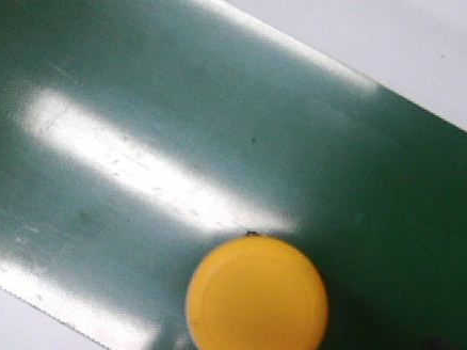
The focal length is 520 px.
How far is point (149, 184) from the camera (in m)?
0.219
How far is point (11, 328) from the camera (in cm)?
28.9
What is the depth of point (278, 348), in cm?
14.9
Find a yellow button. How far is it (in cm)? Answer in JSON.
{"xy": [256, 299], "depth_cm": 15.1}
